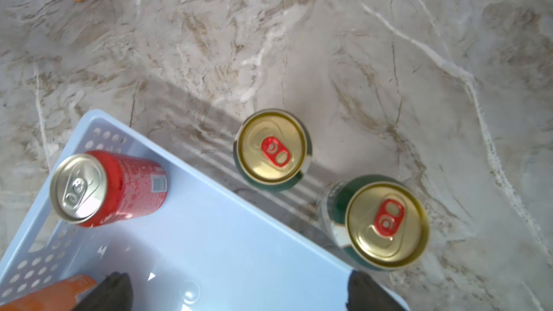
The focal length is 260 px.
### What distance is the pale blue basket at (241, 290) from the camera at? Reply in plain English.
In this image, the depth of the pale blue basket at (241, 290) is roughly 29.0 cm.

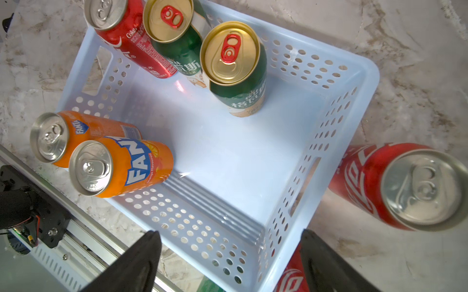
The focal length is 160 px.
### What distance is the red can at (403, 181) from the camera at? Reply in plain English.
In this image, the depth of the red can at (403, 181) is roughly 11.9 cm.

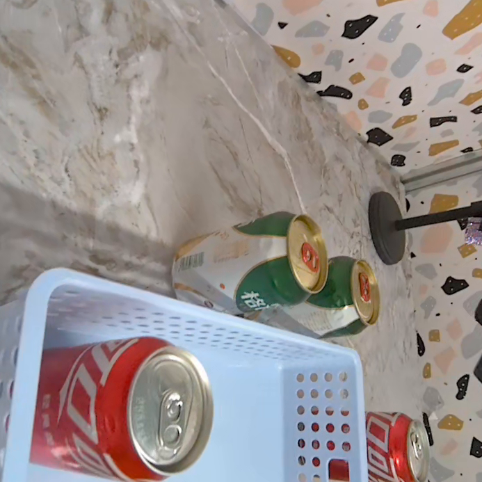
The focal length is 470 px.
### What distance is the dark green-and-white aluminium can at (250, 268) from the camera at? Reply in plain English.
In this image, the depth of the dark green-and-white aluminium can at (250, 268) is roughly 32.7 cm.

